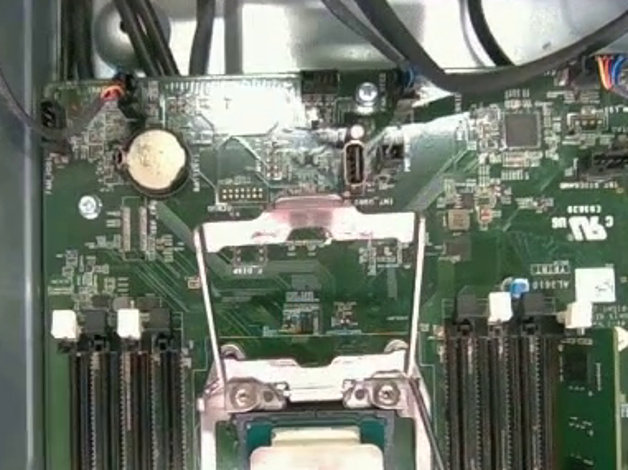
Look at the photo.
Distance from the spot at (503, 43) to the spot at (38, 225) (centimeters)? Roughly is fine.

It's about 18 centimeters.

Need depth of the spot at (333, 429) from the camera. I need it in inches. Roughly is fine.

About 8 inches from the camera.

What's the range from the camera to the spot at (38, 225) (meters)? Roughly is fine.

Looks like 0.22 meters.

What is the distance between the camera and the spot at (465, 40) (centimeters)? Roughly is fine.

Somewhere near 24 centimeters.

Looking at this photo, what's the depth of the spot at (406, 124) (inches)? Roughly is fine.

Around 9 inches.

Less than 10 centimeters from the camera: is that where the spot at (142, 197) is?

no

